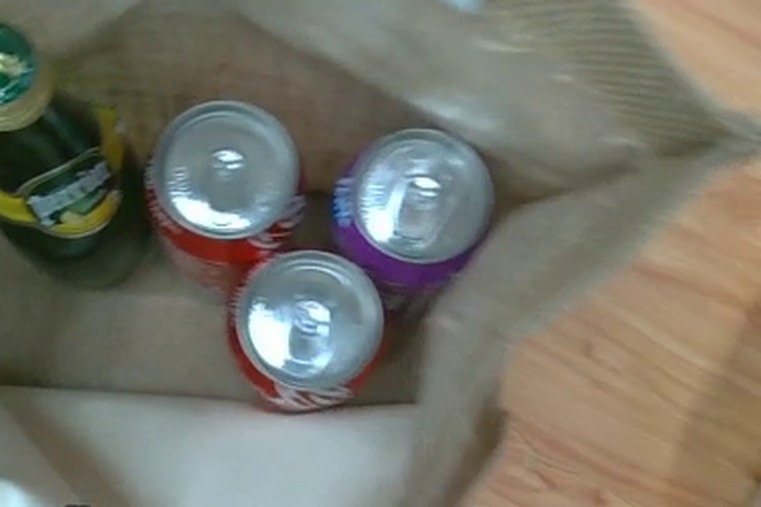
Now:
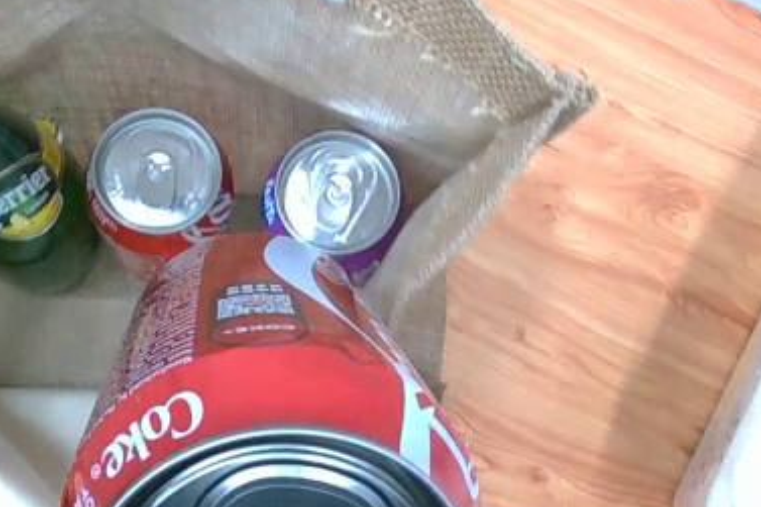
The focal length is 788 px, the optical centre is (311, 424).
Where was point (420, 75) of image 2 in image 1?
[550, 94]
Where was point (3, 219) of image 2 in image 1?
[54, 216]
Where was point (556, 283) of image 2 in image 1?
[627, 295]
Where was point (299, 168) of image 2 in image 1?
[378, 168]
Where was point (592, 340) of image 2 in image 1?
[662, 357]
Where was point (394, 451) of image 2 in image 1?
moved
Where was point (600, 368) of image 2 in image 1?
[669, 387]
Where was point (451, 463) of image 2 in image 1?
moved
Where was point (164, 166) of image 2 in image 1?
[233, 165]
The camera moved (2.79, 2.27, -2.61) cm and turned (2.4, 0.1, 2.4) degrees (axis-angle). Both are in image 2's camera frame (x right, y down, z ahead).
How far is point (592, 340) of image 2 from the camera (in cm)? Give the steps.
Same point in image 1: (662, 357)
Lens distortion: small
With the camera's turn undone = (662, 357) rotated by (-2.4, -0.1, -2.4) degrees = (657, 376)
Parallax in x = 657 - 592 = 65 px
Pixels from centre = 657 - 311 = 346 px
Depth = (focal length * move right - pixels from centre * move ahead) / parallax = (788 * 2.79 - 346 * (-2.61)) / 65 = (2198.52 - (-903.06)) / 65 = 3101.58 / 65 = 47.7 cm
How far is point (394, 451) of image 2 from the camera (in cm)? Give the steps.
Same point in image 1: it moved, so can't triangulate
Depth ≈ 10.8 cm
